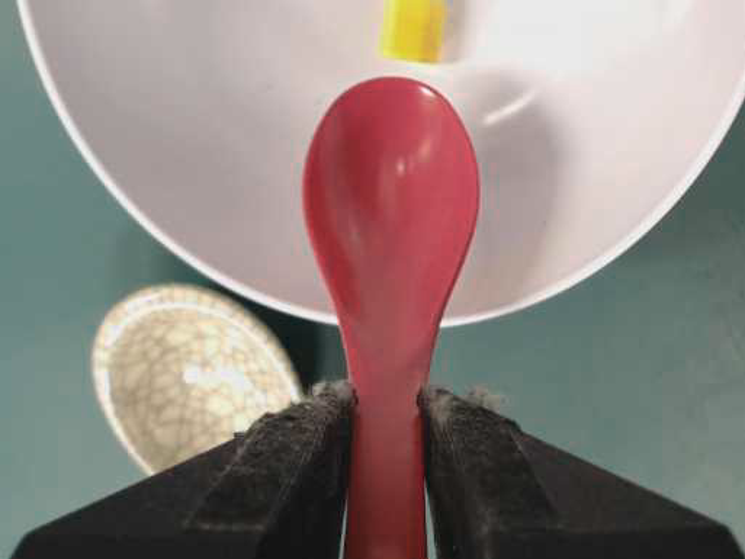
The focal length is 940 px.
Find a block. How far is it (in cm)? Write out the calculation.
Position in the image: (414, 26)
Edge pixels: (382, 28), (443, 32)
Size in pixels = √((443 - 382)² + (32 - 28)²) = 61 px
Real size ≈ 1.5 cm
Depth = focal length · real size / size in pixels = 940 · 1.5 / 61 = 23.1 cm
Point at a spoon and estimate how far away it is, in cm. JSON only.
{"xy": [392, 190], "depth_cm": 18.1}
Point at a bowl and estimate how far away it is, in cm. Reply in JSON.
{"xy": [204, 147], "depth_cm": 22.2}
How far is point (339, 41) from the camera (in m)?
0.233
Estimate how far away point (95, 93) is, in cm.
20.6
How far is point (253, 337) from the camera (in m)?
0.269
